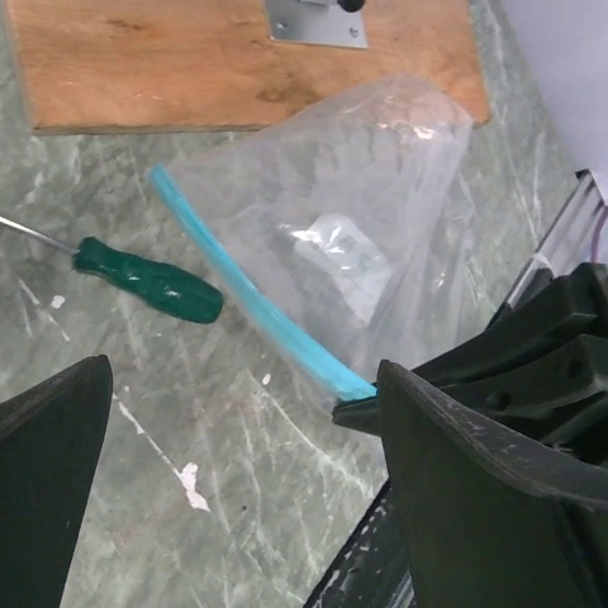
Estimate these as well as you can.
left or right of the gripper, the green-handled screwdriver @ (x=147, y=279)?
left
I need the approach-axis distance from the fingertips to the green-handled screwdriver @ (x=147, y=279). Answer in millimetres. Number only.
119
